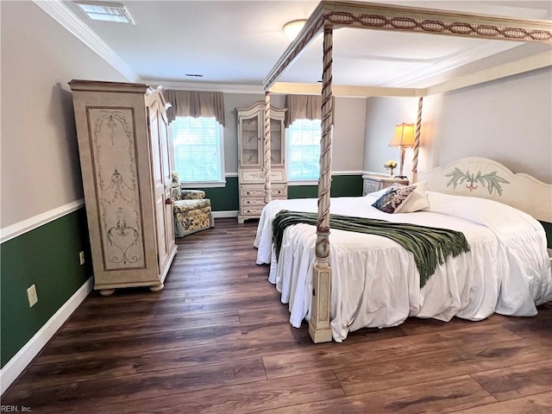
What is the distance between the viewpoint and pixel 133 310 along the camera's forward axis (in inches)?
98.9

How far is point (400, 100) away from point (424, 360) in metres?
4.14

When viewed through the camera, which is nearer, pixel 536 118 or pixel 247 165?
pixel 536 118

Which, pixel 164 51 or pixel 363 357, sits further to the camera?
pixel 164 51

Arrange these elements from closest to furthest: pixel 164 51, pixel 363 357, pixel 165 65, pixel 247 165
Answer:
pixel 363 357, pixel 164 51, pixel 165 65, pixel 247 165

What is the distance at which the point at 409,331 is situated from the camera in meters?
2.22

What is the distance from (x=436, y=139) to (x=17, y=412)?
4753 mm

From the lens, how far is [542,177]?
8.78ft

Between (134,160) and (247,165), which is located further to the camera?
(247,165)

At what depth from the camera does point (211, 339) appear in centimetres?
212

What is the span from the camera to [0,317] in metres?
1.64

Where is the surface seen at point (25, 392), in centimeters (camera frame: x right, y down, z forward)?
(-141, 104, 165)

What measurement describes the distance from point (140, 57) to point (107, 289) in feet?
9.35

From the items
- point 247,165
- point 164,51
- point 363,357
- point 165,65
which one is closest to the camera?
point 363,357

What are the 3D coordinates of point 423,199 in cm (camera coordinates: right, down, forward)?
(158, -8, 315)

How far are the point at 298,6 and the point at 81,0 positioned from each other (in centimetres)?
169

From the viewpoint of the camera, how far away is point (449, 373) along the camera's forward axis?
1.80 metres

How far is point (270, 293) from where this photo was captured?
2818 mm

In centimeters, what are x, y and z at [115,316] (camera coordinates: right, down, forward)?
(-132, 91, 241)

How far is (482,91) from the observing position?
325 cm

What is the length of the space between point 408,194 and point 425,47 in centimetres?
169

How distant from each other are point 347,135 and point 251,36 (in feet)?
11.4

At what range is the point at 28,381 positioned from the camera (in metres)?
1.72
